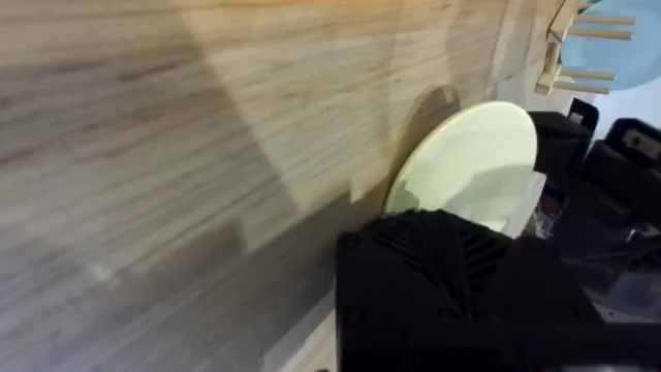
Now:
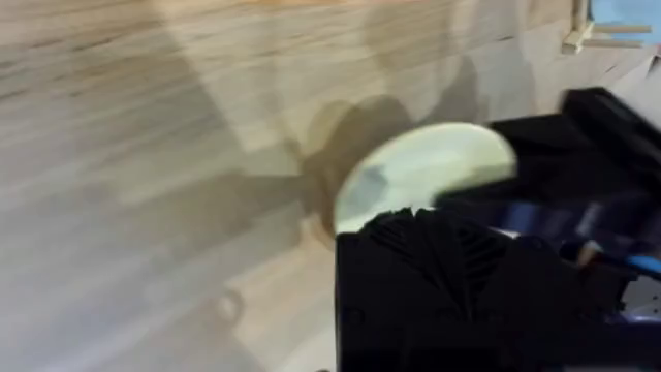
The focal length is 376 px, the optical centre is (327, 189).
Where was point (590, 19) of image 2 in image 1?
[559, 62]
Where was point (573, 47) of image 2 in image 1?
[546, 87]
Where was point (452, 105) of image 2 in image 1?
hidden
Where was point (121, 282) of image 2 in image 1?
out of view
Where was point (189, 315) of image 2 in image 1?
out of view
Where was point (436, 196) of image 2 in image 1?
hidden
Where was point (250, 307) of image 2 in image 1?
out of view
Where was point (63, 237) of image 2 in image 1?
out of view
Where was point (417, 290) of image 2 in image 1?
on the gripper
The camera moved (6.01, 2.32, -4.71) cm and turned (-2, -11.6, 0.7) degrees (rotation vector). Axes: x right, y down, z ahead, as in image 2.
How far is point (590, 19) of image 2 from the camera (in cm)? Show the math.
Match in image 1: (559, 62)
Lens distortion: small
Without the rotation = (559, 62) rotated by (2, 11.6, -0.7) degrees = (684, 20)
Shift in x = 684 - 590 = 94 px
Pixels from centre = 684 - 327 = 357 px
Depth = (focal length * move right - pixels from centre * move ahead) / shift = (376 * 6.01 - 357 * (-4.71)) / 94 = (2259.76 - (-1681.47)) / 94 = 3941.23 / 94 = 41.9 cm
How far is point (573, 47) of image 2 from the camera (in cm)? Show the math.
Match in image 1: (546, 87)
Lens distortion: small
Without the rotation = (546, 87) rotated by (2, 11.6, -0.7) degrees = (665, 51)
Shift in x = 665 - 573 = 92 px
Pixels from centre = 665 - 327 = 338 px
Depth = (focal length * move right - pixels from centre * move ahead) / shift = (376 * 6.01 - 338 * (-4.71)) / 92 = (2259.76 - (-1591.98)) / 92 = 3851.74 / 92 = 41.9 cm
